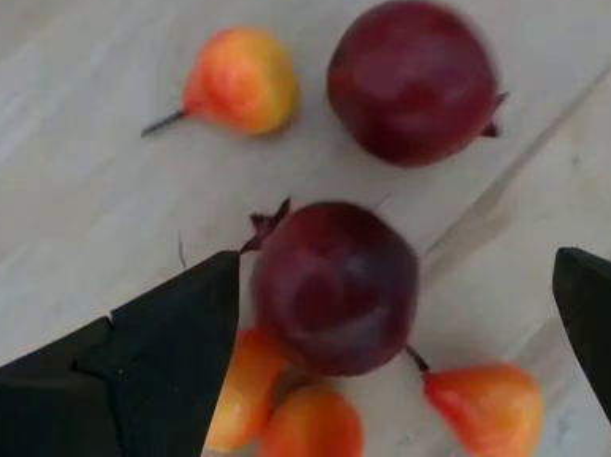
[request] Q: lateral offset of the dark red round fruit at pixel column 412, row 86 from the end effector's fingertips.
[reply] 0.6 cm to the right.
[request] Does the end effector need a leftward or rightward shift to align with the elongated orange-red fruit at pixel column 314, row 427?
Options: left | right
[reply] left
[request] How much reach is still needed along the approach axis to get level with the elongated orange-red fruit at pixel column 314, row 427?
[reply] 1.4 cm.
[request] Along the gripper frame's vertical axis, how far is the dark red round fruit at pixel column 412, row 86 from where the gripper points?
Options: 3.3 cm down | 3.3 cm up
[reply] 3.3 cm up
